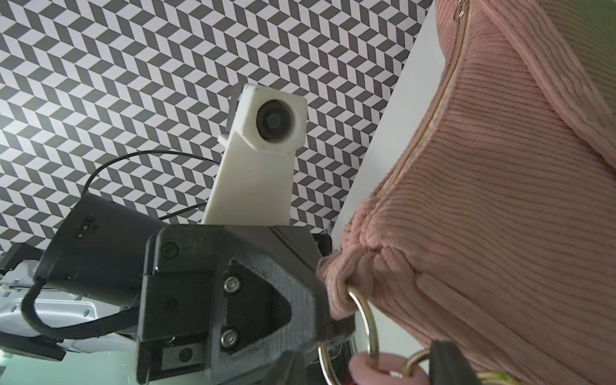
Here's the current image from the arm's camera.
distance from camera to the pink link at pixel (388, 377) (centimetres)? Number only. 8.3
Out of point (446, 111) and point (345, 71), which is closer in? point (446, 111)
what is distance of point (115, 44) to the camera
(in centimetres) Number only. 54.9
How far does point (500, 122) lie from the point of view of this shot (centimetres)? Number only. 13.6
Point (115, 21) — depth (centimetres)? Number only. 53.4
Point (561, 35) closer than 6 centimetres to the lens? Nope
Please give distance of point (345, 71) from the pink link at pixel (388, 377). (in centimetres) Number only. 56.9
